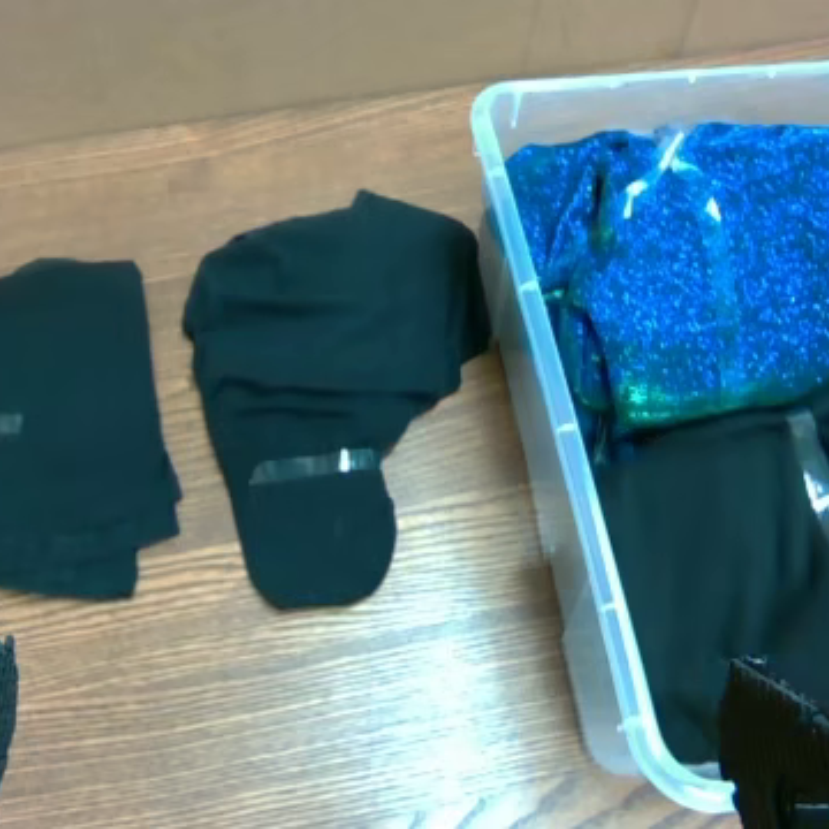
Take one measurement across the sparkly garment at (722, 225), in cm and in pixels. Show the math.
Real size ~ 15.2 cm
Edge pixels: (694, 129), (773, 401)
Size in pixels = sqrt((773 - 694)**2 + (401 - 129)**2) = 283 px
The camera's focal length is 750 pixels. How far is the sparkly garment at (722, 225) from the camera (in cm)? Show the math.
Distance = focal length * real size / size in pixels = 750 * 15.2 / 283 = 40.3 cm
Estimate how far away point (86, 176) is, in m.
0.59
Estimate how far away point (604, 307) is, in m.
0.38
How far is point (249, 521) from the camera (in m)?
0.44
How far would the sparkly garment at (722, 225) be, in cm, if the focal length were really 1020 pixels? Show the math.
Distance = focal length * real size / size in pixels = 1020 * 15.2 / 283 = 54.8 cm
